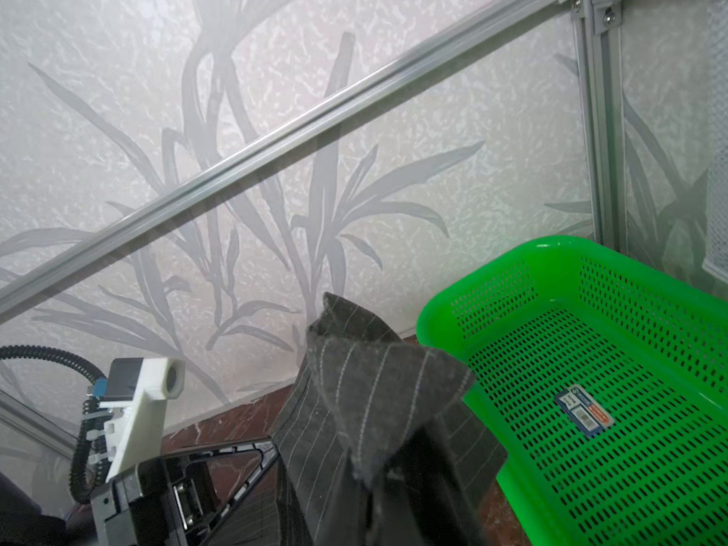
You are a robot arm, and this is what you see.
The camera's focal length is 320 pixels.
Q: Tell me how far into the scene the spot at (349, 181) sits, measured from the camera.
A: About 49.9 centimetres from the camera.
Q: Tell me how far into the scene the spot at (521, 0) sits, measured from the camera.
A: About 36.5 centimetres from the camera.
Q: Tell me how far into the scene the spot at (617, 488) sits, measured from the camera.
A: About 31.7 centimetres from the camera.
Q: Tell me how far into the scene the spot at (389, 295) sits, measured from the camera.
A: About 60.8 centimetres from the camera.
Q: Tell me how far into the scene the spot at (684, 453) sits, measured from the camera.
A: About 31.4 centimetres from the camera.
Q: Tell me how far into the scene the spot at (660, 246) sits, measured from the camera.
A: About 45.4 centimetres from the camera.
